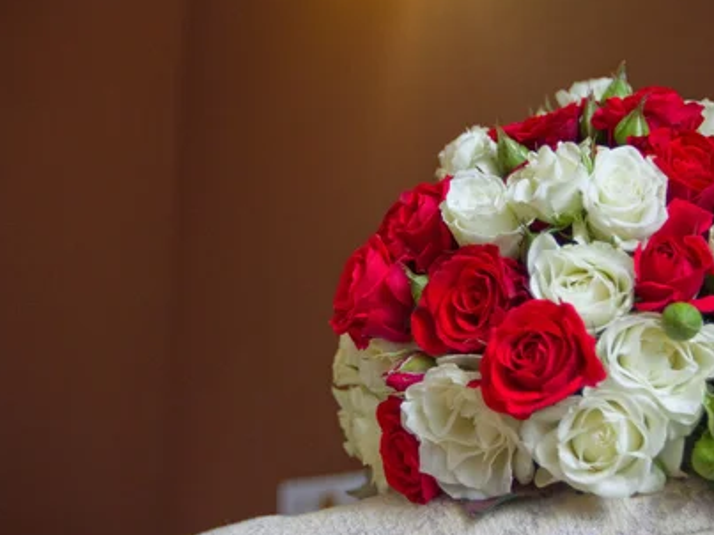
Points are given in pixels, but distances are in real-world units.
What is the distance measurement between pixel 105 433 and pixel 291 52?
1.19 meters

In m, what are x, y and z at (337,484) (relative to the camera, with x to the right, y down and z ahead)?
(-0.04, 0.45, 1.99)

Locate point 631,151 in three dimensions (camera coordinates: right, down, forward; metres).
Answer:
(0.19, -0.08, 0.64)

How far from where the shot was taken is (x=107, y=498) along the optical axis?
267 centimetres

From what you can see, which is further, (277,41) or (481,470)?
(277,41)

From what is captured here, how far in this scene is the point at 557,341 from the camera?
0.56 m

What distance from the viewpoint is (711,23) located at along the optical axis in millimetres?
1126

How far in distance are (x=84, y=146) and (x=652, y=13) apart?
1895mm

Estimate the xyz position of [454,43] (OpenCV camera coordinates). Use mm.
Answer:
(173, -399, 1662)

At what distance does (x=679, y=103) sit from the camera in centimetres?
73

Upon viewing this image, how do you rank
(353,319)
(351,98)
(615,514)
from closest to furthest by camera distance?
(615,514) → (353,319) → (351,98)

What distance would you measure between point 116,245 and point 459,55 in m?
1.42

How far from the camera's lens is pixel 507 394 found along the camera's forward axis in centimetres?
55

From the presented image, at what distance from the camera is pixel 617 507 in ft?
1.78

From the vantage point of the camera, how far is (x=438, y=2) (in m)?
1.71

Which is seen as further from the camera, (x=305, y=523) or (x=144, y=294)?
(x=144, y=294)

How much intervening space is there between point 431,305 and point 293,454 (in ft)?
5.18

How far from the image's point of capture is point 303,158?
218 cm

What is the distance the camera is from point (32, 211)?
2680 mm

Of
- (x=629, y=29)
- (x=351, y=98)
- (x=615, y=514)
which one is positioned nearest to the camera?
(x=615, y=514)

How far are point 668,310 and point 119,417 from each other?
2327mm

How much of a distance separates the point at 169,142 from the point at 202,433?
844 mm

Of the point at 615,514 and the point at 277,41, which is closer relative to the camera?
the point at 615,514
